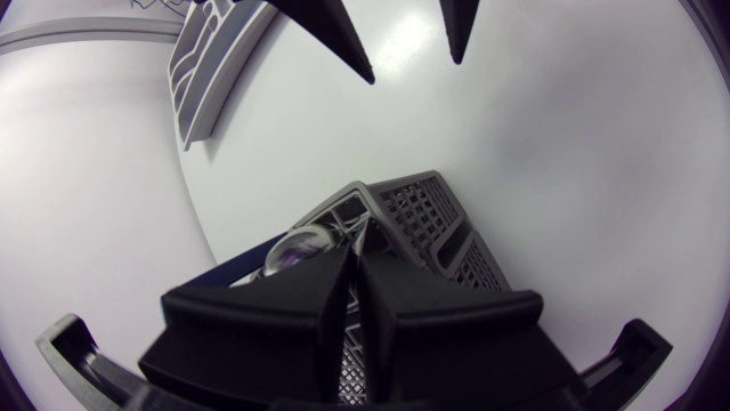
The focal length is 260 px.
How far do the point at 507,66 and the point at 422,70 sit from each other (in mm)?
76

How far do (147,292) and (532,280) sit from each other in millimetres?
642

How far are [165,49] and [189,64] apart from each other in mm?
688

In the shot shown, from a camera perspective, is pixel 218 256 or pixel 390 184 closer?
pixel 390 184

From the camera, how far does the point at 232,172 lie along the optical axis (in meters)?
0.415

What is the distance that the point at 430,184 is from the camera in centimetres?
18.9

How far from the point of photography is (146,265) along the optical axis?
41.3cm

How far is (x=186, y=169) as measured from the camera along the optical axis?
0.567 meters

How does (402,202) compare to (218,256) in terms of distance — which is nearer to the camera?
(402,202)

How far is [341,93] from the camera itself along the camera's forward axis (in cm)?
26.2

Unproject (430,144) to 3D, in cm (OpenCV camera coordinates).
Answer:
(6.6, -3.6, 21.6)

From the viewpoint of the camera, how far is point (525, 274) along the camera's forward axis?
7.02 inches

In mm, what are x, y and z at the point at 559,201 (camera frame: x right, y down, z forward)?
(162, 12, 157)

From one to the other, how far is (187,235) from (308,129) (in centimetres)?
46.3

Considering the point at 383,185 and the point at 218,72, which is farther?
the point at 218,72

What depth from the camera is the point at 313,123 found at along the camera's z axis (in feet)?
0.951

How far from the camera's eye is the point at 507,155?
0.179 m

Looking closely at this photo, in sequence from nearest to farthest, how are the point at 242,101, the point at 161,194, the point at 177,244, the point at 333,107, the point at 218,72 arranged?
1. the point at 333,107
2. the point at 218,72
3. the point at 242,101
4. the point at 177,244
5. the point at 161,194

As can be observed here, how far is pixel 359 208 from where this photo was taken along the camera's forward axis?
129 millimetres

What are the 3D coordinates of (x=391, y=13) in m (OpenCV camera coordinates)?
(0.037, -0.171, 0.213)

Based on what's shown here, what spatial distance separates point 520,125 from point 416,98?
3.68 inches

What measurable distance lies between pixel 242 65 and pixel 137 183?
44.6cm

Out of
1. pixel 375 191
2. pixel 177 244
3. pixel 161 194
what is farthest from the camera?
pixel 161 194
